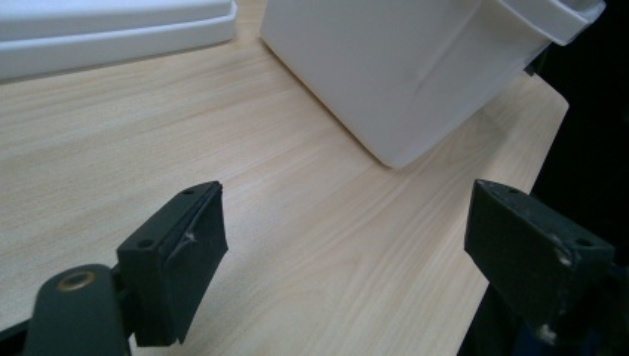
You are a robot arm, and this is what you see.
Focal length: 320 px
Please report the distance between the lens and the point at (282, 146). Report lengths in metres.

0.226 m

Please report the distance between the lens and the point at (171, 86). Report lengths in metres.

0.214 m

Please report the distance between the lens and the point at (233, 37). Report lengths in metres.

0.267 m

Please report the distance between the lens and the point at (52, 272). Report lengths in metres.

0.134 m

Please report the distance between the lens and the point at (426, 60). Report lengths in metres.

0.194 m

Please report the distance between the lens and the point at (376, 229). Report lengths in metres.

0.220 m

